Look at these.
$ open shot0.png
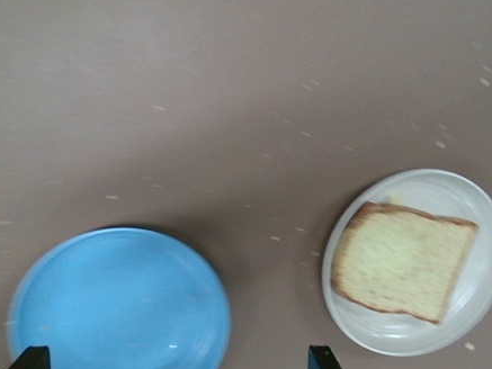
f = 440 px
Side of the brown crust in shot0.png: right.
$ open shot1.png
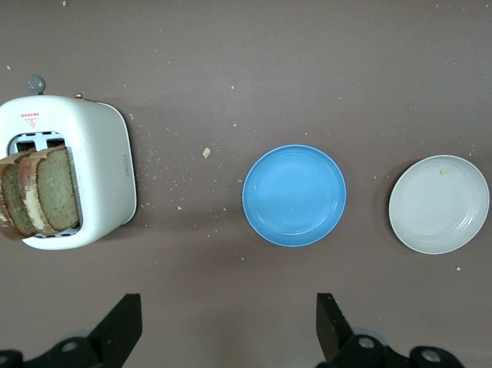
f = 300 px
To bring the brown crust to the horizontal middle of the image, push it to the right.
